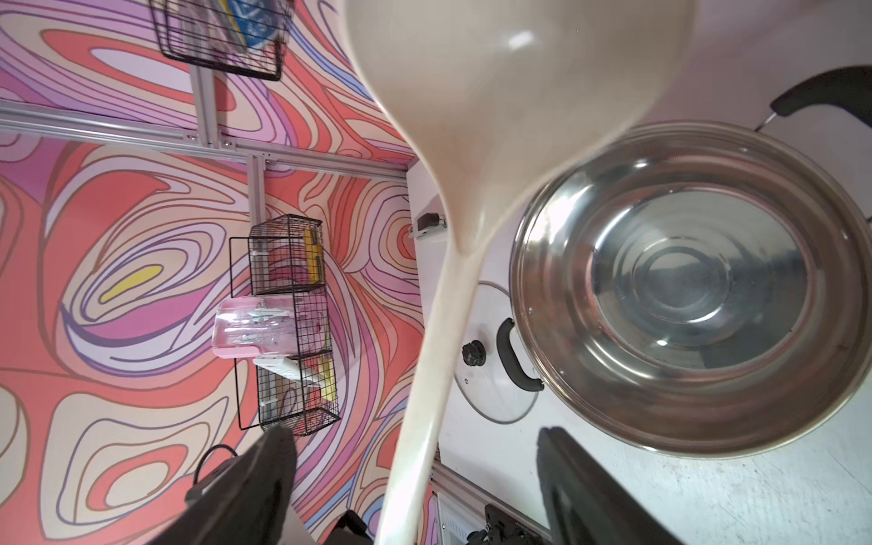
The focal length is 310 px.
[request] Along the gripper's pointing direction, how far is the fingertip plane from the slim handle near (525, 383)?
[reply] Approximately 21.3 centimetres
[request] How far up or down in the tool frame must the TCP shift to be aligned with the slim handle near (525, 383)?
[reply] Down: 18.9 centimetres
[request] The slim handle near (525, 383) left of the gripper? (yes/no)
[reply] No
